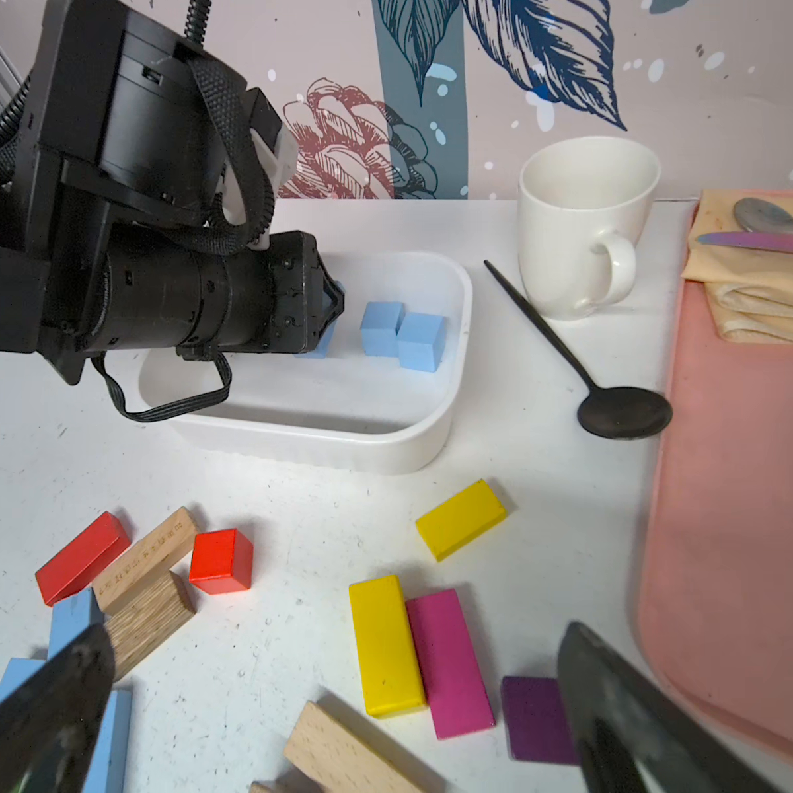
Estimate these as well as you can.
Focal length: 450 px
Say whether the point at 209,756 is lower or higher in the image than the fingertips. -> lower
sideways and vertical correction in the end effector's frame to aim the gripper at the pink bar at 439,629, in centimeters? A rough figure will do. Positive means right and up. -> 5, -12
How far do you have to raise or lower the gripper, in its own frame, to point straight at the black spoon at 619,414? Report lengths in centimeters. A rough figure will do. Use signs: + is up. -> -5
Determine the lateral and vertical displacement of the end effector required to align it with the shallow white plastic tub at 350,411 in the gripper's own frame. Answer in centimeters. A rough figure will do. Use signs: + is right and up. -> 1, -8
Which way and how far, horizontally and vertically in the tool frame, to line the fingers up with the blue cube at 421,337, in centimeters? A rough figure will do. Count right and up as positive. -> 6, -3
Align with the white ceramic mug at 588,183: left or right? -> right
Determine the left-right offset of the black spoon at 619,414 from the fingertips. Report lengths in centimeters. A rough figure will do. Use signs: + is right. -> 17
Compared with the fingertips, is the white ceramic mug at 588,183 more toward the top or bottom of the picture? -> top
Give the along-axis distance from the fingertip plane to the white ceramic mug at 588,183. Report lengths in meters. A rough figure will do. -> 0.29
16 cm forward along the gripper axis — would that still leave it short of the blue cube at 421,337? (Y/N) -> Y
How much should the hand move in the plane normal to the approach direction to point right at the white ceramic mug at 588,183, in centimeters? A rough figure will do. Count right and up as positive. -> 18, 7
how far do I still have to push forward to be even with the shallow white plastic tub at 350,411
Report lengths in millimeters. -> 246
